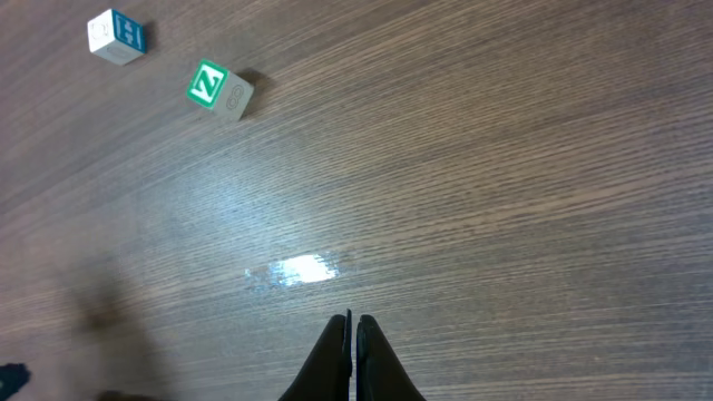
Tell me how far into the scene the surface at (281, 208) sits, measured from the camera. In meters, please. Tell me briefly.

Measured from the camera, the surface at (281, 208) is 0.262 m away.

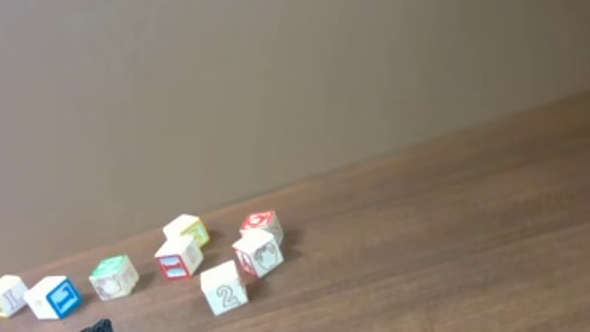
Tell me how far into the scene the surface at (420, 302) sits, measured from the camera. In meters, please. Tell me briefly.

Measured from the camera, the surface at (420, 302) is 0.381 m away.

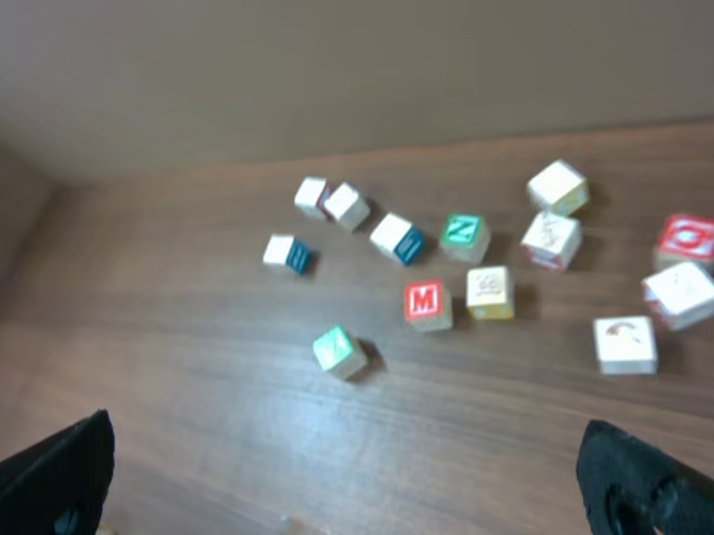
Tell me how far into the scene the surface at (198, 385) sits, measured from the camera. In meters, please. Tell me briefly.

Measured from the camera, the surface at (198, 385) is 0.486 m away.

